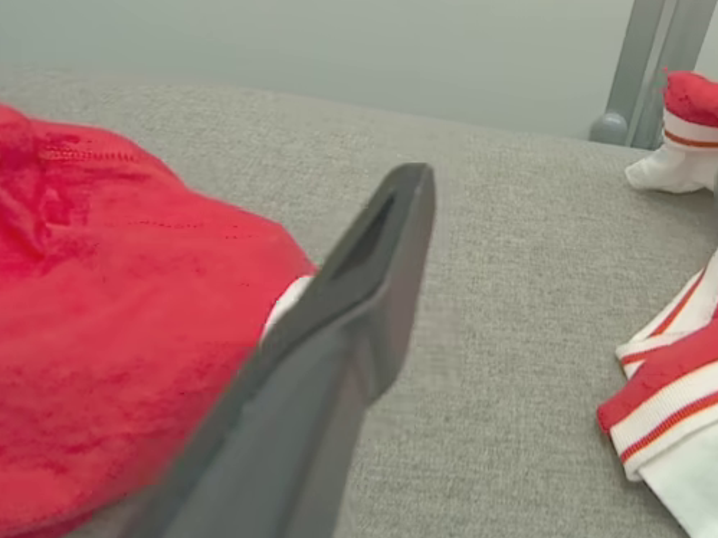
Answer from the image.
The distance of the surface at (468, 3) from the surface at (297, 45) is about 18.0 cm.
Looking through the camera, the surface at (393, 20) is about 69.1 cm away.
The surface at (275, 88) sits 76.1 cm from the camera.
